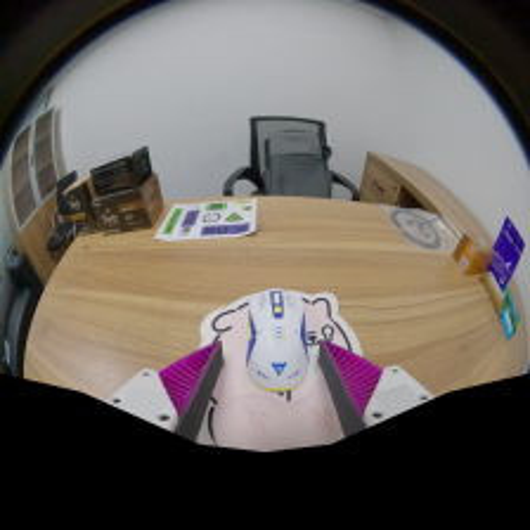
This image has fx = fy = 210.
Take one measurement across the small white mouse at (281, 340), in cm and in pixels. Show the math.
Actual span: about 5.4 cm
Edge pixels: (249, 340), (304, 340)
Apparent span = 304 - 249 = 55 px
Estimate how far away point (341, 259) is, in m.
0.331
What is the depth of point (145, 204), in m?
0.355
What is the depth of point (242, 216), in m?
0.415
